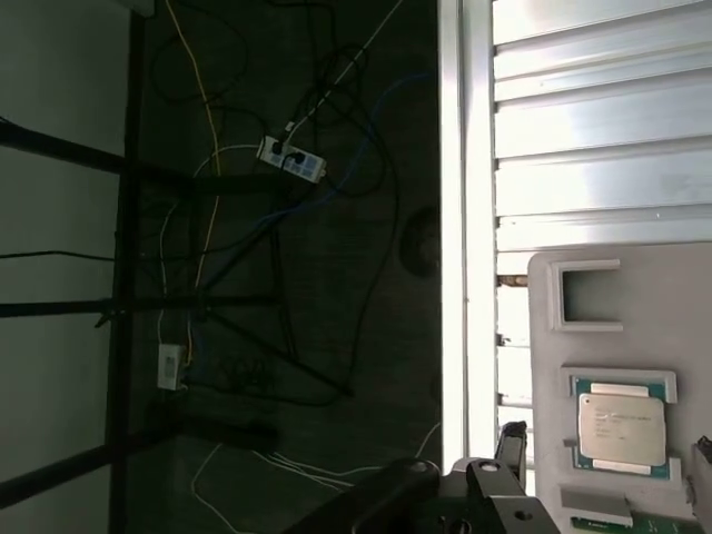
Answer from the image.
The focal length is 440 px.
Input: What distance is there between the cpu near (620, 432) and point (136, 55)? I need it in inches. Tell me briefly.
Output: Approximately 62.9 in.
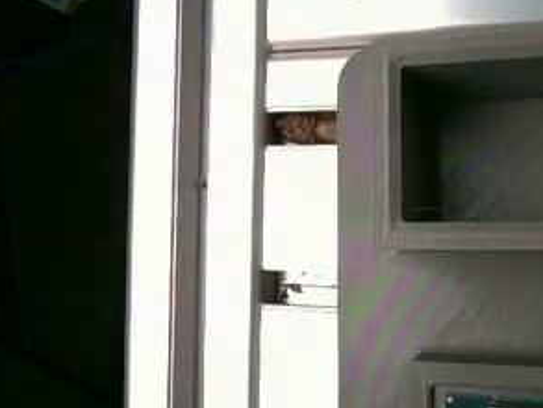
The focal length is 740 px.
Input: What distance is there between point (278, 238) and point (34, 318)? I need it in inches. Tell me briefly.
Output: Approximately 34.5 in.
